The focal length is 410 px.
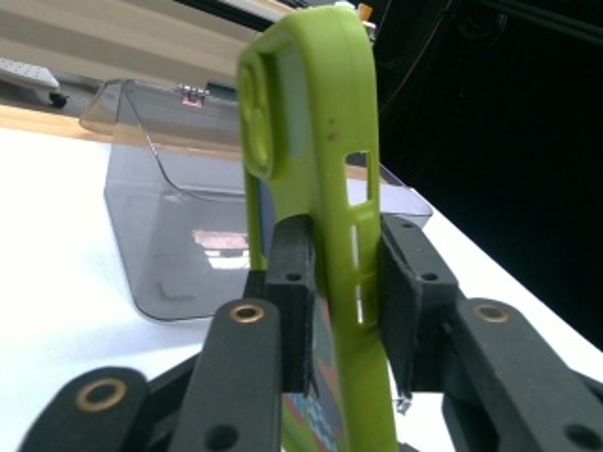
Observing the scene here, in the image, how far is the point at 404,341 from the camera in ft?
0.267

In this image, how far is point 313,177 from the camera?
9.3cm

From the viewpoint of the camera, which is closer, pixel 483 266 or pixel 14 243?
pixel 14 243

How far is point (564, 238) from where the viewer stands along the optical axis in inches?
45.83

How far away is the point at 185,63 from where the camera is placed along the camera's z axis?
1.441 metres

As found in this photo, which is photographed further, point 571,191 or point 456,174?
point 456,174

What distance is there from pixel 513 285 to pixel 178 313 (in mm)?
448

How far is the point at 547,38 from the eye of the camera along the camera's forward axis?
1.218 m

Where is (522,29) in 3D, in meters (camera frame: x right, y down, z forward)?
(0.702, -0.624, 1.287)

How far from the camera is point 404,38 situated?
140.2 cm

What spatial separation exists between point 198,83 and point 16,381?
146.4cm

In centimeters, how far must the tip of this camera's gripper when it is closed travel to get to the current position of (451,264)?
43.7

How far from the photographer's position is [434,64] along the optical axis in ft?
4.706

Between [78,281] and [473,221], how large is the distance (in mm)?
1377

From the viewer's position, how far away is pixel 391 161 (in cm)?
166.9

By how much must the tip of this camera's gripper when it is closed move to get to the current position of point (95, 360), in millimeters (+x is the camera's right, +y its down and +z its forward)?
(-124, 68, 113)

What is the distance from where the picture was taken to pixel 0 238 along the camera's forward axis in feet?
0.883

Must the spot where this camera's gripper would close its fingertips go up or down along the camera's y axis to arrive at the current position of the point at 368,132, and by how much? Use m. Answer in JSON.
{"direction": "up", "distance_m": 0.027}

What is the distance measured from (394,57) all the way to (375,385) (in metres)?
1.510

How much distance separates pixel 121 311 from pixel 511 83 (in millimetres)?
1422

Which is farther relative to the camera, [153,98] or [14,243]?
[153,98]

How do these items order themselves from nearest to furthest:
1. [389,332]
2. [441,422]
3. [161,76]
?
[389,332] → [441,422] → [161,76]

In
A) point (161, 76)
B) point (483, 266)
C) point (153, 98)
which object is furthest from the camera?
point (161, 76)

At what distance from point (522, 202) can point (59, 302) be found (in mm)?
1334

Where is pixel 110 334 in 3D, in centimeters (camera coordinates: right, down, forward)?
(-11.5, 6.5, 24.4)

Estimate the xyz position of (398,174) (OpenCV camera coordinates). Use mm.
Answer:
(409, -219, 1727)

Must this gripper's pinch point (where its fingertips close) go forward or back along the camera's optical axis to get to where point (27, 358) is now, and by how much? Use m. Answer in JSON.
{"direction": "forward", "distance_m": 0.098}
